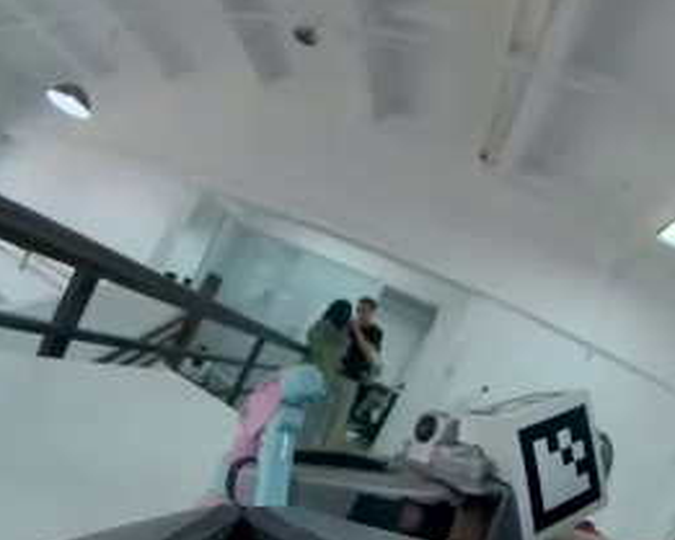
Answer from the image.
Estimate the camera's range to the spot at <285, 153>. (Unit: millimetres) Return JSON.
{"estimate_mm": 4678}
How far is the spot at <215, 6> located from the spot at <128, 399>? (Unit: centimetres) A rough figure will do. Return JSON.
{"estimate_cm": 451}
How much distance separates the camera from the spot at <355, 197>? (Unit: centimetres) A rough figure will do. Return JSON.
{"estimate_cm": 442}
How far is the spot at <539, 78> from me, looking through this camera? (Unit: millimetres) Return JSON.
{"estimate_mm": 2975}
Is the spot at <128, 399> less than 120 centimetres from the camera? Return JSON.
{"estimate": true}
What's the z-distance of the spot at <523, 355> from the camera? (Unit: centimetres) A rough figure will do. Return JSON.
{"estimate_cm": 375}
